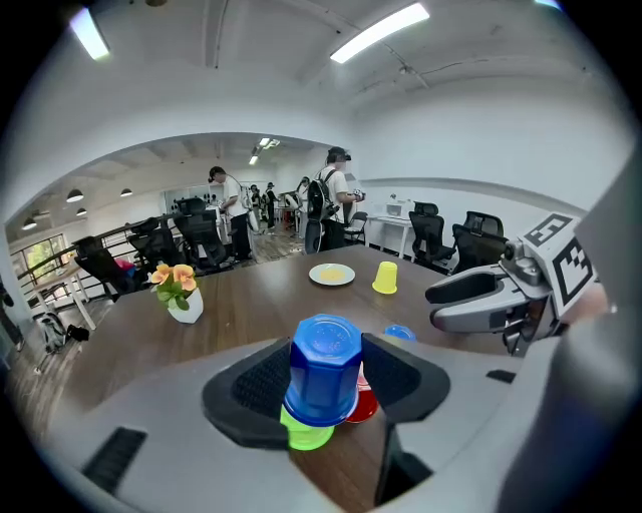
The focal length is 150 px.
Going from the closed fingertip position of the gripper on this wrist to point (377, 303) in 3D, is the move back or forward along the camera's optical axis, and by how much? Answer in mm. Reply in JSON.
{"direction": "forward", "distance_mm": 266}

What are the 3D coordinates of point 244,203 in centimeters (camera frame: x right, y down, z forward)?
(-124.7, -88.6, 216.0)

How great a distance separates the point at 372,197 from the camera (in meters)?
2.784

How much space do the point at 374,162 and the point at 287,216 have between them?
3.478m

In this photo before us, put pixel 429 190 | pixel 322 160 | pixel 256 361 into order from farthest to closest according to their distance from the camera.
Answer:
pixel 322 160 → pixel 429 190 → pixel 256 361

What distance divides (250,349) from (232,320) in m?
0.293

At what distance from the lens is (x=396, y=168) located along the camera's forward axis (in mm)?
2179

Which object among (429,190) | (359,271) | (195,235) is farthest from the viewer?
(429,190)

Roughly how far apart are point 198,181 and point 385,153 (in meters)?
5.038

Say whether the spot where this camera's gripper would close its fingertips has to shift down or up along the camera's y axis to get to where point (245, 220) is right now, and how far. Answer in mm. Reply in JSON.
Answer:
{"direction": "up", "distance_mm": 658}

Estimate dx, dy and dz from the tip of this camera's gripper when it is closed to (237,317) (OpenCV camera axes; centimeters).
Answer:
(-21.1, 8.3, 20.9)

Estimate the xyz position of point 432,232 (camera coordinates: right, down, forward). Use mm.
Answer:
(1313, -320, 1566)

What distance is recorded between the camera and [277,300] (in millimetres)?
388

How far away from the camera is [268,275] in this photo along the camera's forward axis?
0.520 metres

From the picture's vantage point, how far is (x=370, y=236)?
305.9cm

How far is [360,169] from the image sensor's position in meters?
2.773

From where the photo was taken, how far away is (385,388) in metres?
0.074

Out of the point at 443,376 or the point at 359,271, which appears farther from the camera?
the point at 359,271

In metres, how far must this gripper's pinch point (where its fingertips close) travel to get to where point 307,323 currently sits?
0.021

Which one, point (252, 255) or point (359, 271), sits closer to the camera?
point (359, 271)

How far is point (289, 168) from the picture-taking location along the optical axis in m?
4.383

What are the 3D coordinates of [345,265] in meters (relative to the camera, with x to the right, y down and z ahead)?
(0.091, 0.022, 0.603)

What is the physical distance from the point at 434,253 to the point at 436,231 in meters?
0.334

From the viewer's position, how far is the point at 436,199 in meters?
1.849

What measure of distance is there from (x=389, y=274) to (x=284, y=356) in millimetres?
379

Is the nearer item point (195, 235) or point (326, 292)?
point (326, 292)

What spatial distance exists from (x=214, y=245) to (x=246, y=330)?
5.370ft
